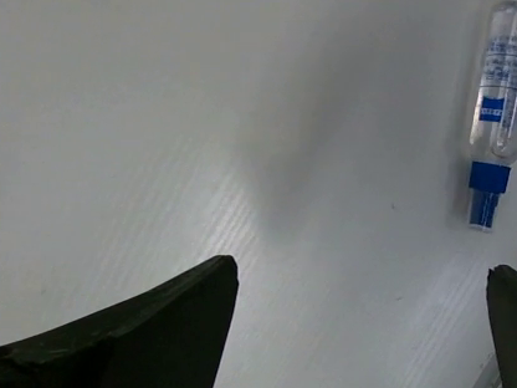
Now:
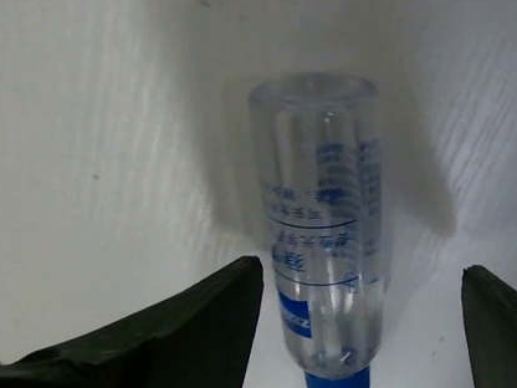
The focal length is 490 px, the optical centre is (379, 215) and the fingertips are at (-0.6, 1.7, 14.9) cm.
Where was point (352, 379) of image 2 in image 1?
[504, 169]
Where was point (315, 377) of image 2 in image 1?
[482, 163]
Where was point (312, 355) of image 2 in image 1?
[495, 138]
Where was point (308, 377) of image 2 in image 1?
[476, 165]
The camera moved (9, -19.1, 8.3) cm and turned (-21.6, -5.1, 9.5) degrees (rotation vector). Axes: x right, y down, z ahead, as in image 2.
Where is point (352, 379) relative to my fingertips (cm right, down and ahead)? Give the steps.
Match in image 1: (504, 169)
Lens distortion: small
Without the rotation = (504, 169) rotated by (21.6, 5.1, -9.5) degrees = (544, -67)
Parallax in y = -67 - 379 = -446 px
Pixels from centre = -67 - 215 = -282 px
Depth = (focal length * move down - pixels from centre * move ahead) / parallax = (490 * (-19.1) - (-282) * 8.3) / (-446) = (-9359 - (-2340.6)) / (-446) = -7018.4 / (-446) = 15.7 cm
Right of the camera = (x - centre x) * depth / focal length = (352 - 379) * 15.7 / 490 = -0.9 cm
Down from the camera = (y - centre y) * depth / focal length = (379 - 215) * 15.7 / 490 = 5.3 cm
From the fingertips = (right, down, depth) - fingertips = (-0.9, 5.3, 15.7) - (-0.6, 1.7, 14.9) = (-0.3, 3.6, 0.8) cm
Between the fingers? no
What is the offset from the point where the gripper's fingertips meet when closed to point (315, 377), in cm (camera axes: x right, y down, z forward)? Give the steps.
Match in image 1: (482, 163)
Lens distortion: small
Without the rotation = (482, 163) rotated by (21.6, 5.1, -9.5) degrees = (517, -69)
Parallax in y = -69 - 377 = -446 px
Pixels from centre = -69 - 215 = -284 px
Depth = (focal length * move down - pixels from centre * move ahead) / parallax = (490 * (-19.1) - (-284) * 8.3) / (-446) = (-9359 - (-2357.2)) / (-446) = -7001.8 / (-446) = 15.7 cm
Right of the camera = (x - centre x) * depth / focal length = (315 - 379) * 15.7 / 490 = -2.1 cm
Down from the camera = (y - centre y) * depth / focal length = (377 - 215) * 15.7 / 490 = 5.2 cm
From the fingertips = (right, down, depth) - fingertips = (-2.1, 5.2, 15.7) - (-0.6, 1.7, 14.9) = (-1.5, 3.5, 0.8) cm
Between the fingers? no
